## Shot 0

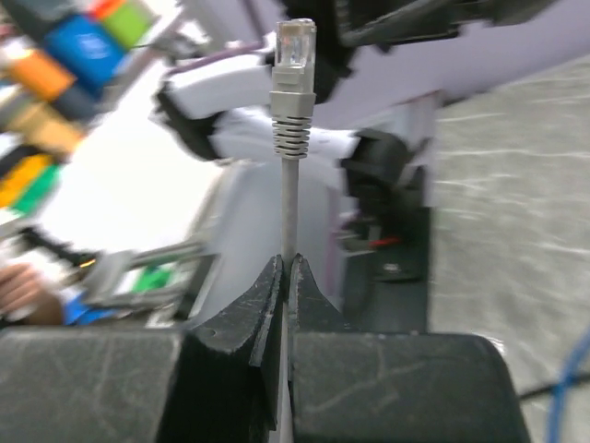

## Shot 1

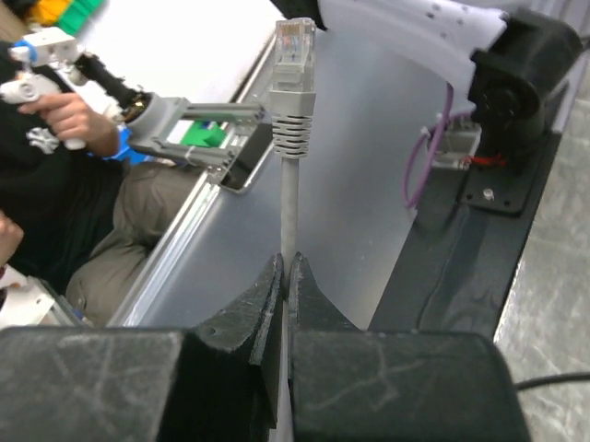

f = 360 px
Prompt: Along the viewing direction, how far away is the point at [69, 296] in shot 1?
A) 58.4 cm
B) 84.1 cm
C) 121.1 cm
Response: B) 84.1 cm

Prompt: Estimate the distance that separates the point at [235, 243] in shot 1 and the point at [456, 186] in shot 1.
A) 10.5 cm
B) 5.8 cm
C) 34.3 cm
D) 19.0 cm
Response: C) 34.3 cm

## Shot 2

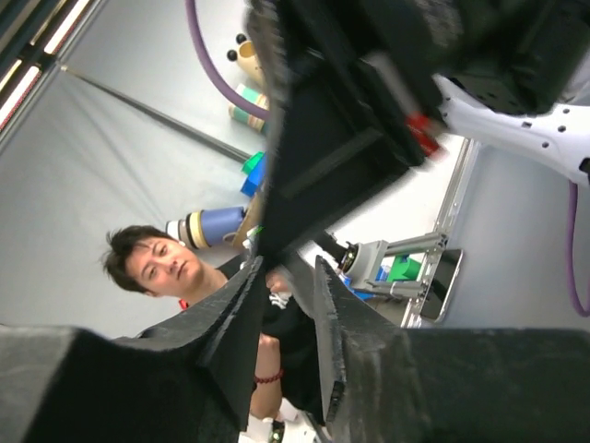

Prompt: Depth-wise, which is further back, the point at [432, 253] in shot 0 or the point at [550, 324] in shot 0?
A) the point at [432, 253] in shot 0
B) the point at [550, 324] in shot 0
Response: A) the point at [432, 253] in shot 0

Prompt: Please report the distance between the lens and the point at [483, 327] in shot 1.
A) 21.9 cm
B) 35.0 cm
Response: B) 35.0 cm

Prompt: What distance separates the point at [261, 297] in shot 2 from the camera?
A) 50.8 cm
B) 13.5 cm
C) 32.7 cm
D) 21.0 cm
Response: B) 13.5 cm

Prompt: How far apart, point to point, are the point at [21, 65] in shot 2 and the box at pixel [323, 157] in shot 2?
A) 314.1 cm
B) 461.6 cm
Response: A) 314.1 cm

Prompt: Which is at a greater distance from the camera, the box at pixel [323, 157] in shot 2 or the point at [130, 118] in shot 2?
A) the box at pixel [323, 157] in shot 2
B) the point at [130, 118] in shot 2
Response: B) the point at [130, 118] in shot 2

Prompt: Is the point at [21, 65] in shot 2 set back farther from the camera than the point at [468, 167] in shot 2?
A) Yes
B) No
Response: A) Yes

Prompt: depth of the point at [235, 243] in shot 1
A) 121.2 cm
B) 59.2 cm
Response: B) 59.2 cm

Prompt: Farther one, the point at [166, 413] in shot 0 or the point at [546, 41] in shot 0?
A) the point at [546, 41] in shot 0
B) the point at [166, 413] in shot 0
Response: A) the point at [546, 41] in shot 0

